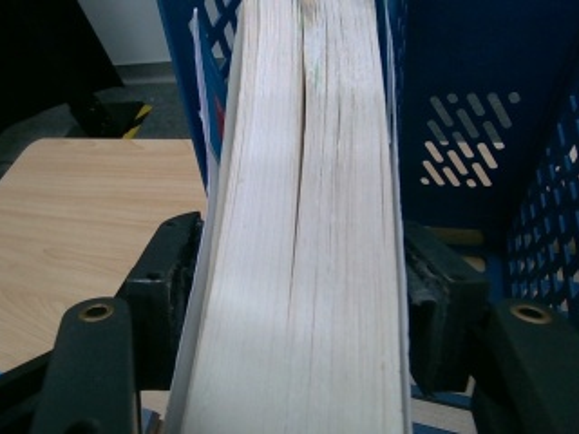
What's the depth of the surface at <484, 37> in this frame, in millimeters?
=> 215 millimeters.
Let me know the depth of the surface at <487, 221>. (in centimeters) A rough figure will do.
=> 33 centimeters.
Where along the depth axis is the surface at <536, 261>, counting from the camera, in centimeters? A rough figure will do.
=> 24 centimeters.
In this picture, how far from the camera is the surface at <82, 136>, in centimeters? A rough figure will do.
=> 155 centimeters.
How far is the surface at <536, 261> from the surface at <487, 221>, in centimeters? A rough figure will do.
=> 9 centimeters.
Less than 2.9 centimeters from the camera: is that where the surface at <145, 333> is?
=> No.
